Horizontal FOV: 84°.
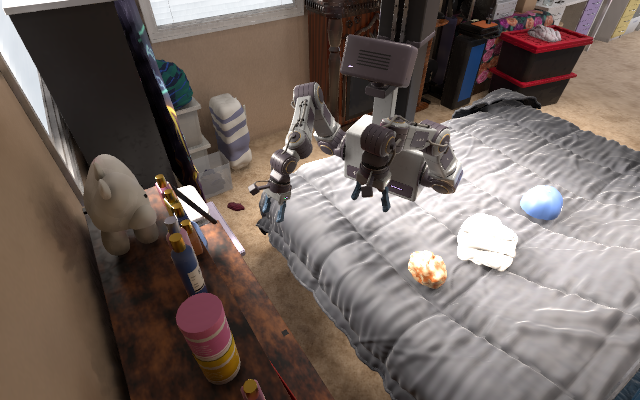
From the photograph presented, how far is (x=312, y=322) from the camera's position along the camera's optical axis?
2.003m

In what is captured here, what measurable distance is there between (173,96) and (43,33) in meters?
1.249

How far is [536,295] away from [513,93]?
68.64 inches

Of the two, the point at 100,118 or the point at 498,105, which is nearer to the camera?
the point at 100,118

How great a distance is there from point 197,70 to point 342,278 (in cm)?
215.4

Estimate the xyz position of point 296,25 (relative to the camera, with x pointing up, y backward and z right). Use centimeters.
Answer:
(148.4, -303.9, -20.0)

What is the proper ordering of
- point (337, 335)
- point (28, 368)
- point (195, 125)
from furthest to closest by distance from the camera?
point (195, 125) > point (337, 335) > point (28, 368)

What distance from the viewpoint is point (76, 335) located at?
58.1 centimetres

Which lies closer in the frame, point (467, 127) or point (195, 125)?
point (467, 127)

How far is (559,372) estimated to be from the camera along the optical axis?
3.355 ft

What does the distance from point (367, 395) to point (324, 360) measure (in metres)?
0.265

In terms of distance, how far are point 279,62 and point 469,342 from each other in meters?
2.724

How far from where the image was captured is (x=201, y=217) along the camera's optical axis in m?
1.463

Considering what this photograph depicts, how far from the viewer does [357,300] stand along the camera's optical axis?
1.380 meters

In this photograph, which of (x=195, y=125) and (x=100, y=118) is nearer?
(x=100, y=118)

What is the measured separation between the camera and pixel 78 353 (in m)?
0.554

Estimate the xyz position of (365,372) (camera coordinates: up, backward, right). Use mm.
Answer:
(-867, -1795, 229)

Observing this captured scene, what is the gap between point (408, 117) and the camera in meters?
1.178

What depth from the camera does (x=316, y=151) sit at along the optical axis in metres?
3.289

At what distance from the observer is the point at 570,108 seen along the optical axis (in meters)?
3.875

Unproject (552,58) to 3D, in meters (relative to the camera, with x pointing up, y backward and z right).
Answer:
(1.384, -3.495, 2.275)

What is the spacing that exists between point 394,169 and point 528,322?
0.662m

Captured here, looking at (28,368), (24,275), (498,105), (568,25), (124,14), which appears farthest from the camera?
(568,25)
